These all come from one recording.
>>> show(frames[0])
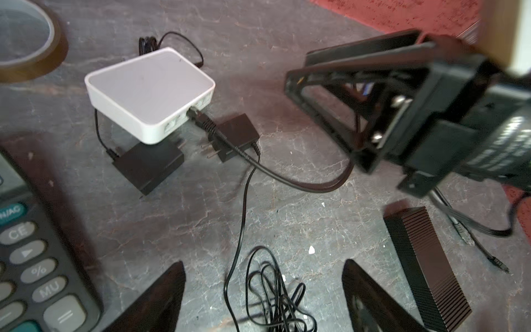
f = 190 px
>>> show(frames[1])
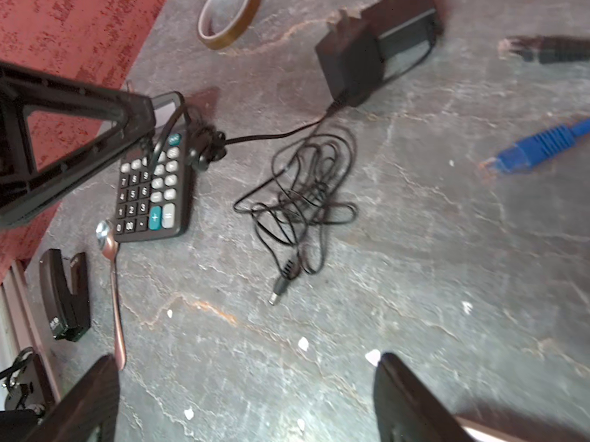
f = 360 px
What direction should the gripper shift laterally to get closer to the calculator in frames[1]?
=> Left.
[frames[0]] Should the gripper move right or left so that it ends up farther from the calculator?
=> Right.
